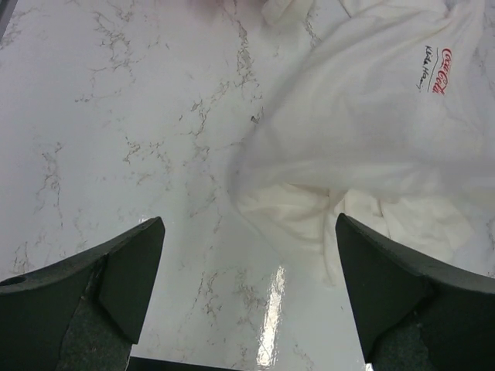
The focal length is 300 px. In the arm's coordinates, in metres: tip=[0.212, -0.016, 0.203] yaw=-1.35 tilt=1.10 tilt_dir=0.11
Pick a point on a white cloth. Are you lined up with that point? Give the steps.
White cloth: pixel (375, 117)
Going straight down, the gripper lands at: (213, 239)
Offset right in the image ≈ 0.209 m
Offset up in the image ≈ 0.161 m
Image right, in the arm's axes = (cos(yaw), sin(yaw)) = (cos(-1.35), sin(-1.35)) = (0.219, -0.976)
Image up, in the arm's axes = (-sin(yaw), cos(yaw)) = (0.976, 0.219)
Move = offset right * image right + offset up * image up = 0.209 * (0.219, -0.976) + 0.161 * (0.976, 0.219) = (0.203, -0.169) m
Target = tip + move = (0.212, -0.016) + (0.203, -0.169) = (0.415, -0.185) m
Length of the move = sqrt(0.203^2 + (-0.169)^2) = 0.264 m
Lined up (within 0.02 m)? 0.264 >= 0.02, so no
